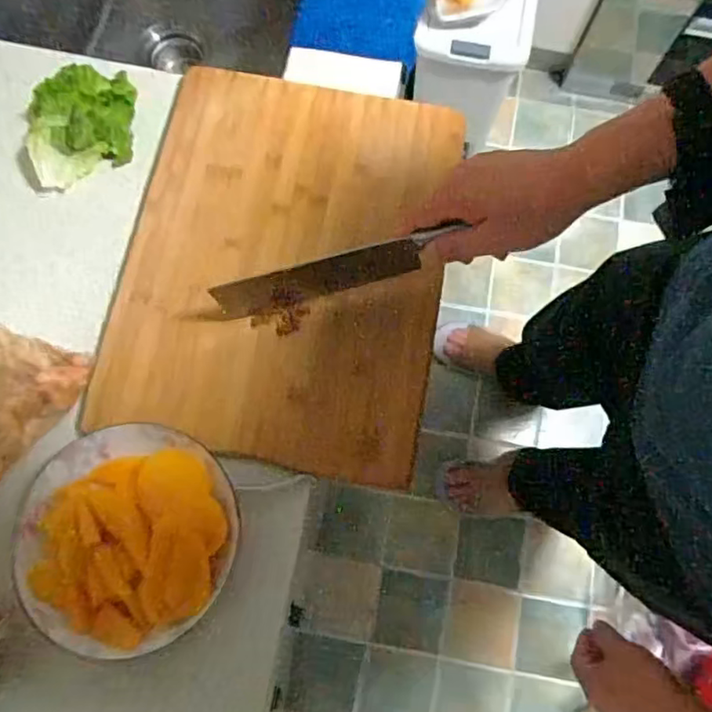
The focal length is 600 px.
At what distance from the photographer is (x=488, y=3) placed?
102.7 cm

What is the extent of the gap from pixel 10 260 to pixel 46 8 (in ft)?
1.453

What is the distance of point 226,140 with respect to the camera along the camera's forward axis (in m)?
0.586

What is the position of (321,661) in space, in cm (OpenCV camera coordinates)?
(-6.6, 61.0, 124.2)

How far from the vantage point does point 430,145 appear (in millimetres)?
591

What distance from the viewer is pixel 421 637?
4.197ft

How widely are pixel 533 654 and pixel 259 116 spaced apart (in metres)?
1.190

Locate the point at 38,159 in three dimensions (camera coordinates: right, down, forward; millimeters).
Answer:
(-315, -196, 597)

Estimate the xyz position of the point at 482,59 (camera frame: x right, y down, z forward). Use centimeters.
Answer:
(24.2, -56.8, 110.0)

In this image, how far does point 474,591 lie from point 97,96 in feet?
3.834

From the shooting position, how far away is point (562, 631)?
4.229 feet

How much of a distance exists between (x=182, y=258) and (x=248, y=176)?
10.5cm

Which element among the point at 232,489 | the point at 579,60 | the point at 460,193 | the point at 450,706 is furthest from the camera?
the point at 579,60

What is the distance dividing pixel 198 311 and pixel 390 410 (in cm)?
19.7

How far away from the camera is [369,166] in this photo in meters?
0.585

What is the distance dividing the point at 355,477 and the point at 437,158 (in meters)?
0.321

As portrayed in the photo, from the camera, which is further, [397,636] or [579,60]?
[579,60]

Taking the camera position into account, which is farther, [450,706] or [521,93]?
[521,93]

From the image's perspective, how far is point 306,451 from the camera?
1.781 ft

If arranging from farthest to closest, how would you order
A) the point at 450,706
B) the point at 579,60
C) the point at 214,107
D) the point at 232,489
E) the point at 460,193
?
the point at 579,60
the point at 450,706
the point at 214,107
the point at 232,489
the point at 460,193

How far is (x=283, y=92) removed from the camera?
0.603m

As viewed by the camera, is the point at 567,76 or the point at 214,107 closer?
the point at 214,107

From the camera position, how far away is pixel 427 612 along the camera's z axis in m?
1.299
